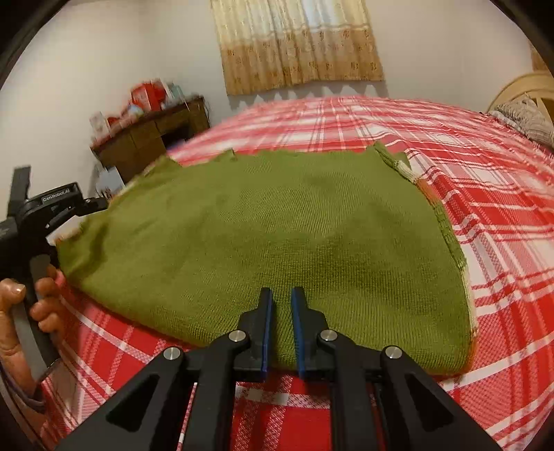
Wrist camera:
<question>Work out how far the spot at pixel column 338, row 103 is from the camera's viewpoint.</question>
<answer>I'd say 68 cm.</answer>
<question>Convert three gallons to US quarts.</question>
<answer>12 quarts</answer>
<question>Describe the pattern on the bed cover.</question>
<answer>The bed cover has a red and white plaid pattern.</answer>
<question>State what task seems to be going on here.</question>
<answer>A garment seems to be being laid out or folded on a bed.</answer>
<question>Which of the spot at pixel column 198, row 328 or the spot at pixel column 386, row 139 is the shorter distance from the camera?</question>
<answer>Should be the spot at pixel column 198, row 328.</answer>
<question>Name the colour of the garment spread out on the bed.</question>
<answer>The garment is olive green.</answer>
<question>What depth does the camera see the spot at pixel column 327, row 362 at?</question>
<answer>Looks like 6 cm.</answer>
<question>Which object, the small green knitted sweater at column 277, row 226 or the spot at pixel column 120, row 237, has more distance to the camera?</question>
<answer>It would be the spot at pixel column 120, row 237.</answer>
